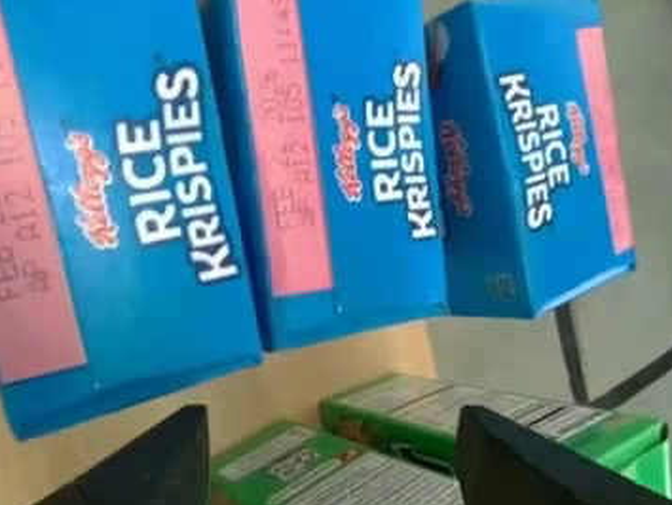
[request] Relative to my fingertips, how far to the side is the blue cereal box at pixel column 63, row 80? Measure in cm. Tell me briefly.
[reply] Around 4.1 cm left.
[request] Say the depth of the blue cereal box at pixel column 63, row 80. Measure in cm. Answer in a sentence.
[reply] The depth is 8.8 cm.
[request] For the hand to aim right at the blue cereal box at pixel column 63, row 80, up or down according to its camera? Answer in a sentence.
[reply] It has to go up to point at the blue cereal box at pixel column 63, row 80.
